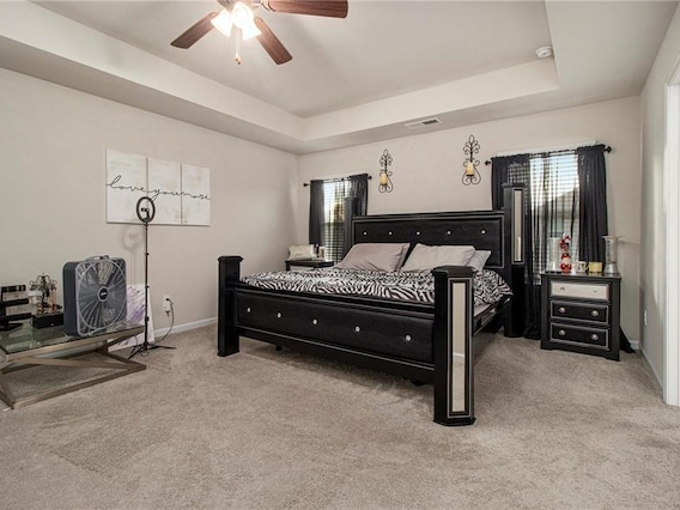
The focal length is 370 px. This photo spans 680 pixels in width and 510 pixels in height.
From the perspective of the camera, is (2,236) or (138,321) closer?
(2,236)

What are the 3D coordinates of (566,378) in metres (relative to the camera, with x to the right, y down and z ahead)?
(1.75, 0.96, 2.92)

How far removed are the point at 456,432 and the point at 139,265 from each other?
3.52m

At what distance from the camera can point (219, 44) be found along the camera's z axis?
129 inches

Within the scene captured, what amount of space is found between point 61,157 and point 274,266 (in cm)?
303

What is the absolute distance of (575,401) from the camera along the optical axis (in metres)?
2.52

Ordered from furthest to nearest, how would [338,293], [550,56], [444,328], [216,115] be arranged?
1. [216,115]
2. [550,56]
3. [338,293]
4. [444,328]

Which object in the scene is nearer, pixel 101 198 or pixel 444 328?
pixel 444 328

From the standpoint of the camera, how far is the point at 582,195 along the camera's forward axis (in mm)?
3917

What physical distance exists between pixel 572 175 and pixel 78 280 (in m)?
4.71

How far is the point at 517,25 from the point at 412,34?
82 centimetres

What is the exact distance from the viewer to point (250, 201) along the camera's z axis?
17.3ft

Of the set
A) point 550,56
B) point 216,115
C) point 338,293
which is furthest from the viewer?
point 216,115

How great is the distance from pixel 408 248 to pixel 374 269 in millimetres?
671

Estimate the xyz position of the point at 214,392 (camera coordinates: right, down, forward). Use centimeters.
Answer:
(-90, 98, 265)

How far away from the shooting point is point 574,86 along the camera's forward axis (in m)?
3.54

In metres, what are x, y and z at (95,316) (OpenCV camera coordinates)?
(-1.90, 0.48, 2.85)

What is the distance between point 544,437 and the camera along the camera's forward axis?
2058mm

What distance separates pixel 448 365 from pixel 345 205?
346 cm

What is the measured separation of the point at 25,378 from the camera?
2.87 metres

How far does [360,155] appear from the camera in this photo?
18.0 feet

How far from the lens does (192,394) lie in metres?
2.61

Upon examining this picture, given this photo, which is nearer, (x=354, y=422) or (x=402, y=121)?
(x=354, y=422)
